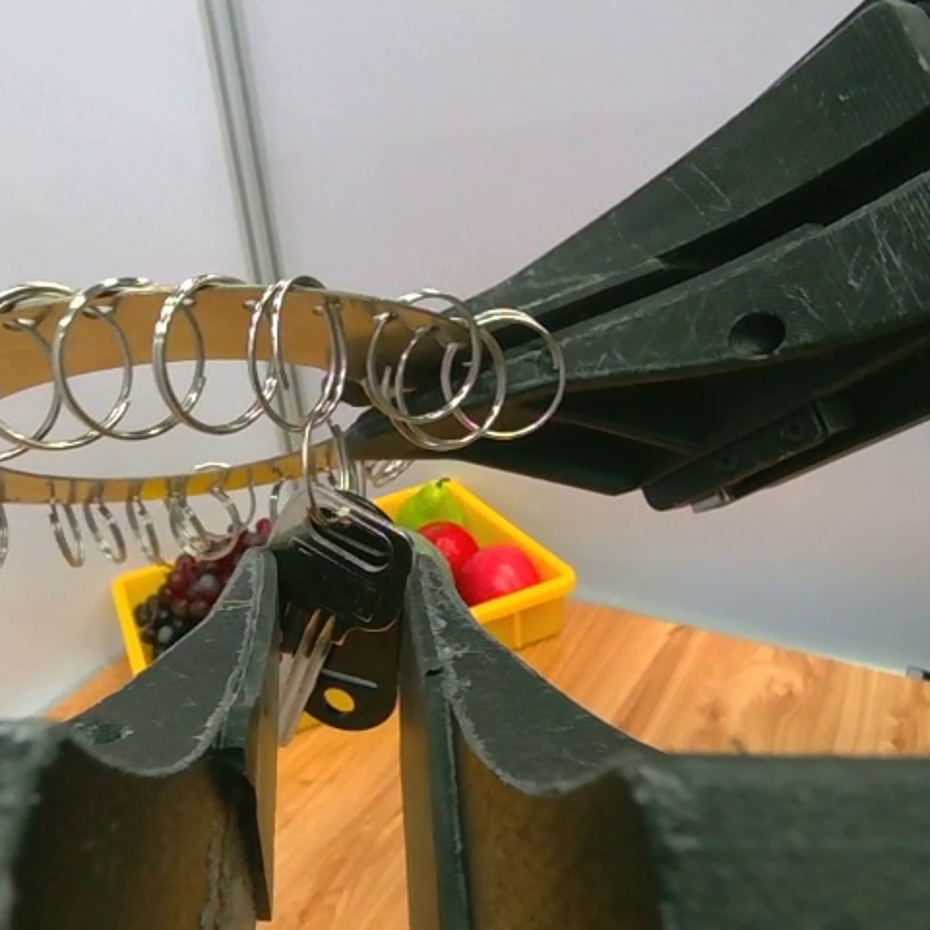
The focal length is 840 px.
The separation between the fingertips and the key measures 19 mm.
